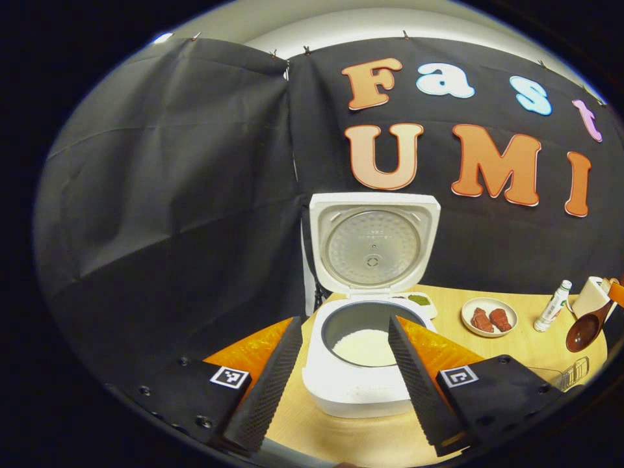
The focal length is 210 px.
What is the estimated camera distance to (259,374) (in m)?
0.073

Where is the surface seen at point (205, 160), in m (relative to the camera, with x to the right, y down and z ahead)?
(-0.372, -0.280, 0.607)

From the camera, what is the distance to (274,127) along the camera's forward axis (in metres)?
0.876

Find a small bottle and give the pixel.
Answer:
(552, 305)

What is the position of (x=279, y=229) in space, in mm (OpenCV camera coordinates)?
(-158, -24, 1004)

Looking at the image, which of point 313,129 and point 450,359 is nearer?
point 450,359

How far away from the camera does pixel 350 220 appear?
37.6 cm

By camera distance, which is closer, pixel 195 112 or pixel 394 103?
pixel 195 112

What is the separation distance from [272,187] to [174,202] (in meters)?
0.479

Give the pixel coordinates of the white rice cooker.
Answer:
(355, 383)

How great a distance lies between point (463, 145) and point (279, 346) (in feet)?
2.704

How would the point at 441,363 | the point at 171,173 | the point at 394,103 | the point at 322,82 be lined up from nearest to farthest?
the point at 441,363, the point at 171,173, the point at 394,103, the point at 322,82

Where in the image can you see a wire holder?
[567,374]

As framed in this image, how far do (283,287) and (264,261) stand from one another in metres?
0.230

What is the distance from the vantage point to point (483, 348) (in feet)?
1.058

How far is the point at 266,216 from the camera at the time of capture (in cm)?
91.9

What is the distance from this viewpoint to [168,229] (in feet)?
1.723

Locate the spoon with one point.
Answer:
[584, 330]

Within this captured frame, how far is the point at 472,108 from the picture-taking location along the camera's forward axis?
453mm

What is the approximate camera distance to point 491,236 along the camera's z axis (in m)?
0.557

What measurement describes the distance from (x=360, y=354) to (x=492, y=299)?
527 mm
